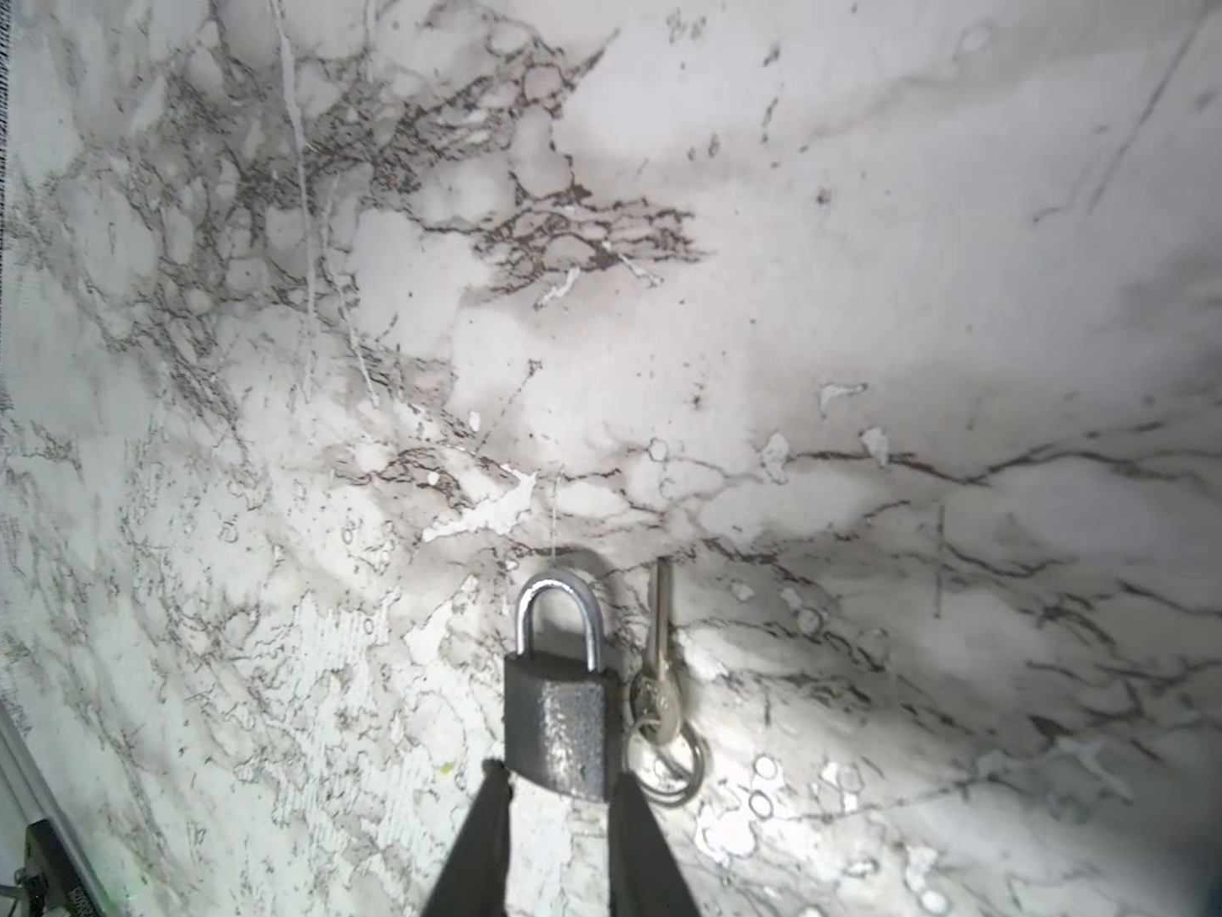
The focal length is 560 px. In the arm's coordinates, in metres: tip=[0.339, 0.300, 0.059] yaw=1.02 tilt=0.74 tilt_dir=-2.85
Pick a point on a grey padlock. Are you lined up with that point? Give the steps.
Grey padlock: pixel (554, 710)
Where the gripper would land, going straight down: (665, 716)
Offset right in the image ≈ -0.027 m
Offset up in the image ≈ -0.002 m
Image right, in the arm's axes = (cos(yaw), sin(yaw)) = (cos(1.02), sin(1.02)) = (0.523, 0.852)
Image up, in the arm's axes = (-sin(yaw), cos(yaw)) = (-0.852, 0.523)
Move = offset right × image right + offset up × image up = -0.027 × (0.523, 0.852) + (-0.002) × (-0.852, 0.523) = (-0.012, -0.024) m
New position = tip + move = (0.339, 0.300) + (-0.012, -0.024) = (0.327, 0.276) m
Length of the move = √((-0.012)² + (-0.024)²) = 0.027 m
Lined up (within 0.02 m)? 0.027 ≥ 0.02, so no
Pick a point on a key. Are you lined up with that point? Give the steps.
Key: pixel (657, 647)
Where the gripper would land, going straight down: (665, 716)
Offset right in the image ≈ -0.003 m
Offset up in the image ≈ 0.013 m
Image right, in the arm's axes = (cos(yaw), sin(yaw)) = (cos(1.02), sin(1.02)) = (0.523, 0.852)
Image up, in the arm's axes = (-sin(yaw), cos(yaw)) = (-0.852, 0.523)
Move = offset right × image right + offset up × image up = -0.003 × (0.523, 0.852) + 0.013 × (-0.852, 0.523) = (-0.013, 0.004) m
New position = tip + move = (0.339, 0.300) + (-0.013, 0.004) = (0.326, 0.304) m
Length of the move = √((-0.013)² + 0.004²) = 0.014 m
Lined up (within 0.02 m)? 0.014 < 0.02, so yes
